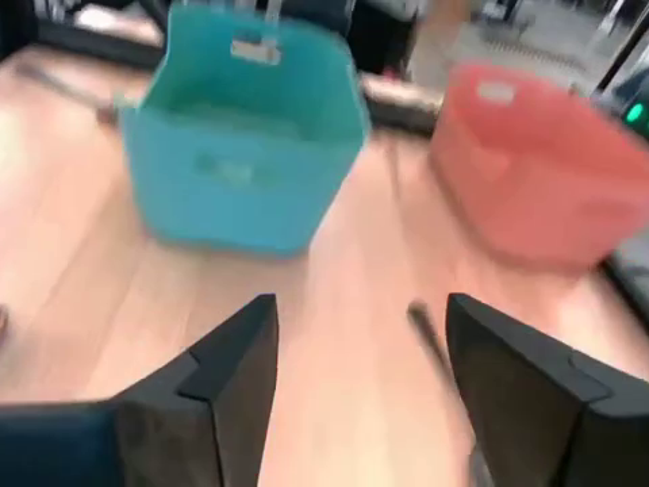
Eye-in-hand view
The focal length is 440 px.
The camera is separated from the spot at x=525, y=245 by 0.447 meters.
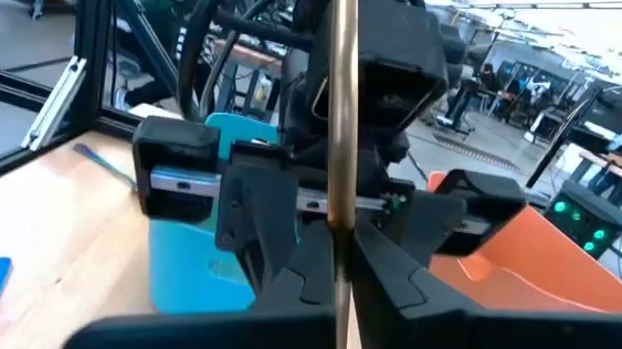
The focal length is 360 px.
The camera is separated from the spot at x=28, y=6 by 3.667 meters.
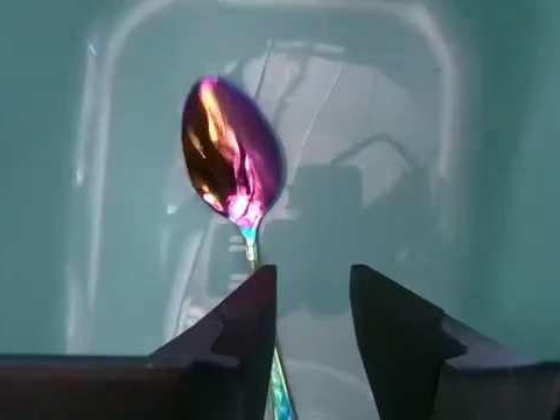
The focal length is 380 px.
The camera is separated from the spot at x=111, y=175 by 0.159 meters.
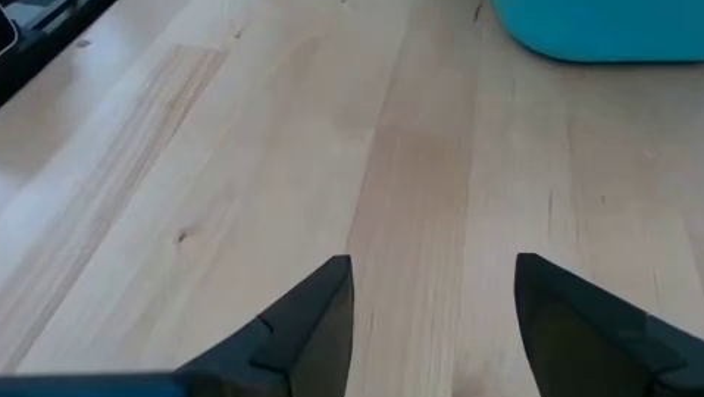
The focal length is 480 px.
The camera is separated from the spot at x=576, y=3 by 0.246 meters.
